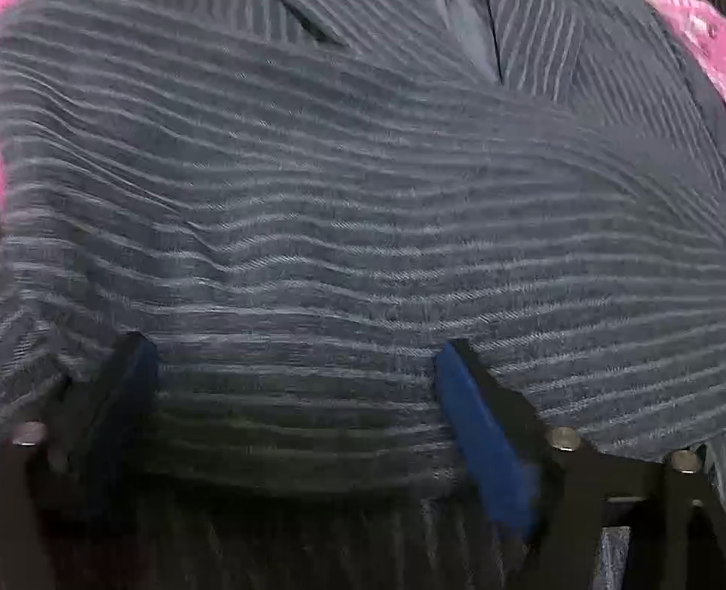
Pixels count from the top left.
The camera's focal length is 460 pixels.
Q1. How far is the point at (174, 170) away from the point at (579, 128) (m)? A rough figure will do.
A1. 0.17 m

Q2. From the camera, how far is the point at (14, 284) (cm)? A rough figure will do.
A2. 10 cm

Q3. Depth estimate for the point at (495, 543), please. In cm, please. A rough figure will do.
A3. 10 cm

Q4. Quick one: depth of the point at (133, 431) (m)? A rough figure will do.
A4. 0.09 m

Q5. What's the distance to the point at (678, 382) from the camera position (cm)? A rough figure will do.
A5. 13 cm

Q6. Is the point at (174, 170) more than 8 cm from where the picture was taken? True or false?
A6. True

